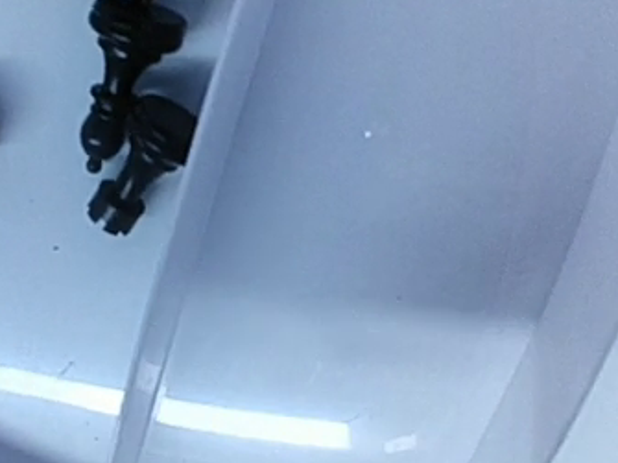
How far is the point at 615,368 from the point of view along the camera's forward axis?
0.452 ft

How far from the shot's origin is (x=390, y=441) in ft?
0.469

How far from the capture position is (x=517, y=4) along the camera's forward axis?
120 mm

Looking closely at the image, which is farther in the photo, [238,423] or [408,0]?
[238,423]

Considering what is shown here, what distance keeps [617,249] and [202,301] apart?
9.0cm

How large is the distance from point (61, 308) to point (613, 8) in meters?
0.142

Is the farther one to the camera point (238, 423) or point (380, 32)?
point (238, 423)

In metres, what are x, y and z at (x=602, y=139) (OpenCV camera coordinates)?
(0.064, -0.019, 0.126)

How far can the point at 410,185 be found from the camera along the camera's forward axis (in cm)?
12.9

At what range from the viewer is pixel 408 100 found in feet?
0.412

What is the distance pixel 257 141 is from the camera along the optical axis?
5.05 inches

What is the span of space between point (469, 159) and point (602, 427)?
0.077 meters

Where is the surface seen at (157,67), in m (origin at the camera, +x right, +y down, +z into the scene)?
(-0.031, -0.034, 0.124)

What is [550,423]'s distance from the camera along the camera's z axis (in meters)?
0.117

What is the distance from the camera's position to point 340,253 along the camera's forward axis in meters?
0.133

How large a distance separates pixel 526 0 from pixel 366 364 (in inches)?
3.40

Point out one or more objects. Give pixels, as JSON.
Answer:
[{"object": "thin divider wall", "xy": [196, 233]}]
